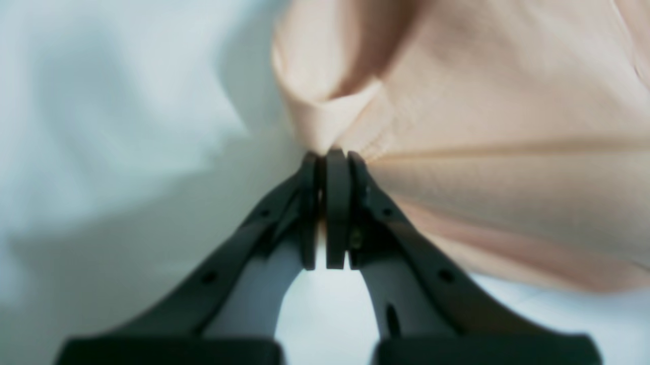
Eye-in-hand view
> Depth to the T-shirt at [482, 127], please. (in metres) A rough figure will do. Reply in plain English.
Looks like 0.14 m.
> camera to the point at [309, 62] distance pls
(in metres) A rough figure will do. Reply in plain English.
It's roughly 0.14 m from the lens.
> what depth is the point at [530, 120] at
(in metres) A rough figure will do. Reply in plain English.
The camera is 0.14 m from the point at [530, 120].
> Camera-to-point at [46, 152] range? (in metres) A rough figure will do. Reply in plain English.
About 0.15 m.
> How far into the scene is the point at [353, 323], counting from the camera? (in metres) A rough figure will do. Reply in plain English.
Roughly 0.13 m from the viewpoint.
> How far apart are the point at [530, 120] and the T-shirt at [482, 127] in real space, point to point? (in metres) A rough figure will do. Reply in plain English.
Roughly 0.03 m.
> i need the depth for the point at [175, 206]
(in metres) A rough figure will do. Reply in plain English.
Looks like 0.14 m.
